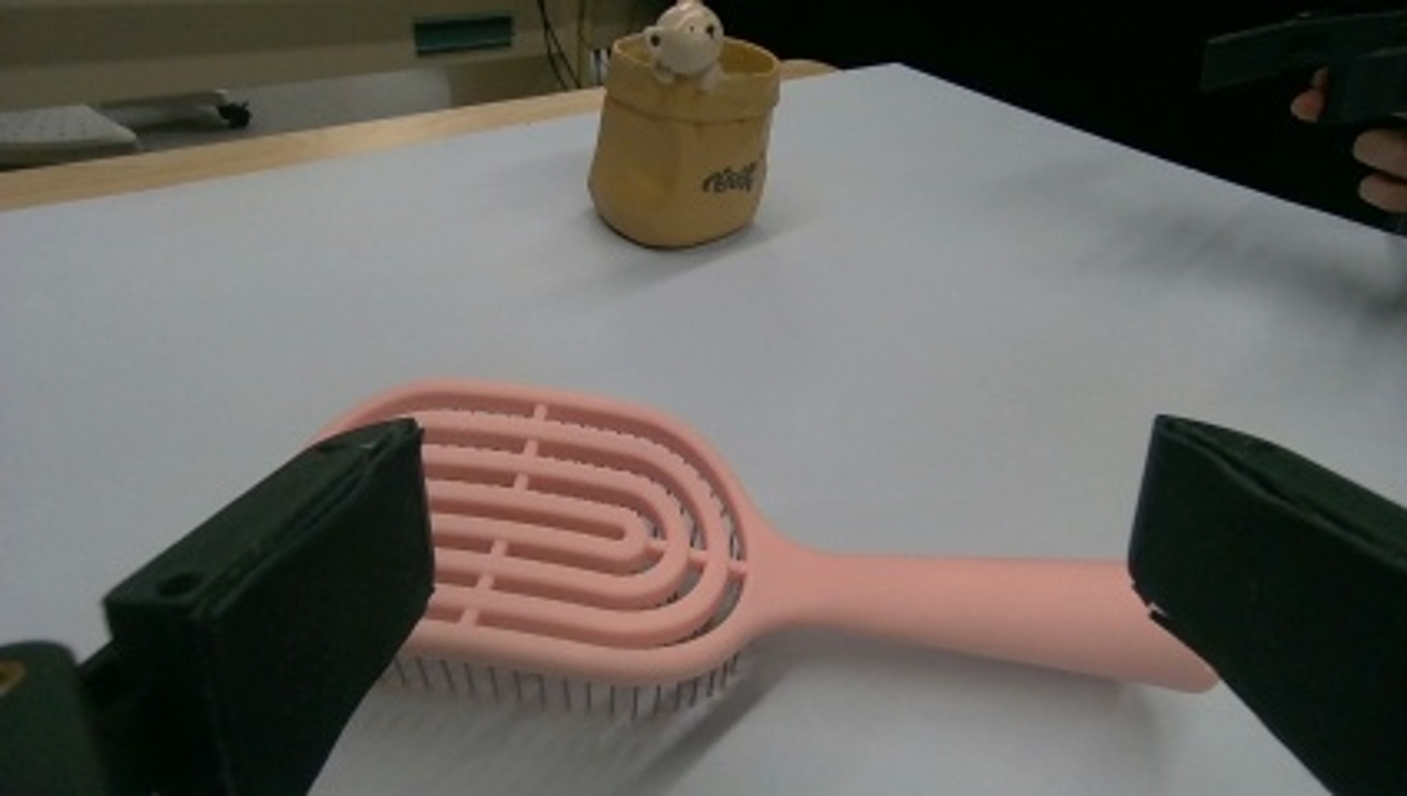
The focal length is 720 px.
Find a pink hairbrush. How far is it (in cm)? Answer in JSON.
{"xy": [618, 572], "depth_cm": 16.1}
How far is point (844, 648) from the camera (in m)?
0.184
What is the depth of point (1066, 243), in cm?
40.1
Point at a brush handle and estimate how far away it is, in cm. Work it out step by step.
Location: (1036, 611)
Edge pixels: (979, 656), (996, 558)
Size in the image = √((996 - 979)² + (656 - 558)²) = 99 px
Real size ≈ 2.3 cm
Distance = focal length × real size / size in the image = 720 × 2.3 / 99 = 16.7 cm
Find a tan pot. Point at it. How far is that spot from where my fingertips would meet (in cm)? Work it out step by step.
Where the fingertips would meet: at (765, 446), depth ≈ 11.4 cm
Tan pot: at (675, 180), depth ≈ 31.3 cm
Forward = object depth - fingertip depth = 31.3 - 11.4 = 19.9 cm
Right of the fingertips ≈ -2.2 cm
Down from the fingertips ≈ -10.2 cm
Straight-line distance = √(forward² + right² + down²) = √(19.9² + (-2.2)² + (-10.2)²) = 22.5 cm
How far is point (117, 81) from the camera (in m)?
1.129
